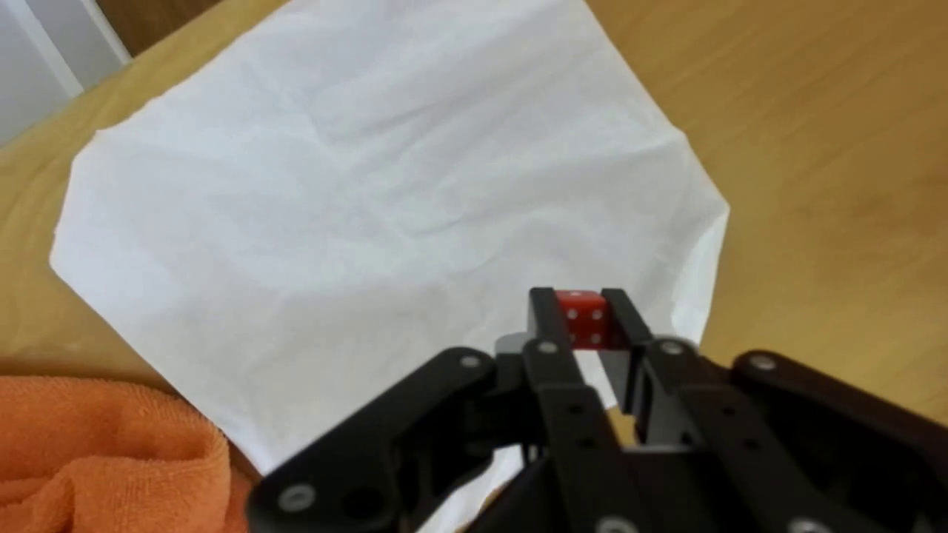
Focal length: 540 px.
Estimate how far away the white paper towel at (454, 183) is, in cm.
19.6
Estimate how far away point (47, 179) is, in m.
0.204
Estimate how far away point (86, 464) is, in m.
0.194
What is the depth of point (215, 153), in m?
0.195
